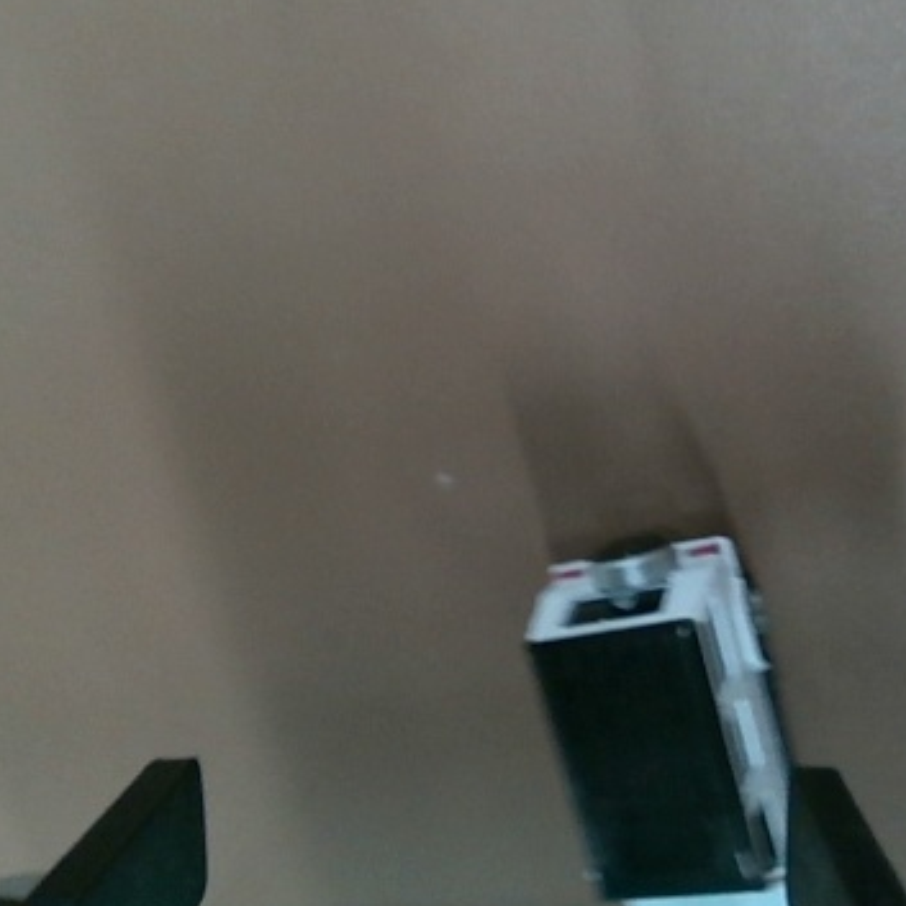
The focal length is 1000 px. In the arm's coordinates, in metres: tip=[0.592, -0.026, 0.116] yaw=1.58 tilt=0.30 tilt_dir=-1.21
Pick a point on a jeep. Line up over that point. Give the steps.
Jeep: pixel (660, 768)
Where the gripper would land: (597, 639)
Error right in the image: about 0.015 m
Error up in the image: about -0.031 m
Image right, in the arm's axes = (cos(yaw), sin(yaw)) = (cos(1.58), sin(1.58)) = (-0.009, 1.000)
Image up, in the arm's axes = (-sin(yaw), cos(yaw)) = (-1.000, -0.009)
Move = error right * image right + error up * image up = 0.015 * (-0.009, 1.000) + (-0.031) * (-1.000, -0.009) = (0.031, 0.015) m
Target = tip + move = (0.592, -0.026) + (0.031, 0.015) = (0.623, -0.011) m
Distance to move = sqrt(0.031^2 + 0.015^2) = 0.034 m
Already lined up (within 0.02 m)? 0.034 >= 0.02, so no
